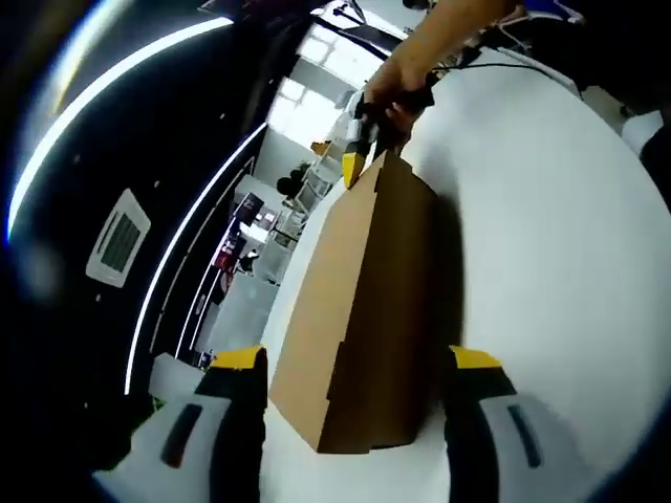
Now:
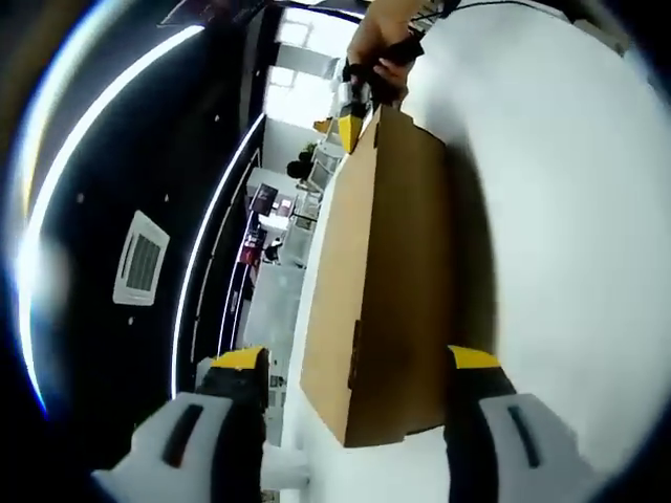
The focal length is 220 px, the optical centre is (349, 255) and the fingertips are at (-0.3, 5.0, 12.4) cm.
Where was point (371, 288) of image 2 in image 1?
[355, 316]
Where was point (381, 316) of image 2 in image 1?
[361, 340]
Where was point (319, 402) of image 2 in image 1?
[288, 414]
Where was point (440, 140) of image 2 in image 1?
[432, 190]
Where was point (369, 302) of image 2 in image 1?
[353, 327]
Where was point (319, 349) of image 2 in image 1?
[295, 361]
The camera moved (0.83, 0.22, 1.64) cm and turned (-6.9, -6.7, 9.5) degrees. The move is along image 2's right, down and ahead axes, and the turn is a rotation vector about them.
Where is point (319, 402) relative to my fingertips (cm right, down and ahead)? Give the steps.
Match in image 1: (288, 414)
Lens distortion: too large to triangulate
Depth by eye ≈ 15.3 cm
Right of the camera ≈ -2.6 cm
Down from the camera ≈ 12.4 cm
Offset = (right, down, depth) − fingertips = (-2.6, 12.4, 15.3) − (-0.3, 5.0, 12.4) = (-2.3, 7.4, 2.9) cm
Would the fingertips close on that exact spot? no
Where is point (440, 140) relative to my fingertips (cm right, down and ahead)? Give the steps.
Match in image 1: (432, 190)
Lens distortion: too large to triangulate
Depth by eye ≈ 22.8 cm
Right of the camera ≈ 11.2 cm
Down from the camera ≈ -14.1 cm
Offset = (right, down, depth) − fingertips = (11.2, -14.1, 22.8) − (-0.3, 5.0, 12.4) = (11.5, -19.1, 10.4) cm
Would the fingertips close on that exact spot? no
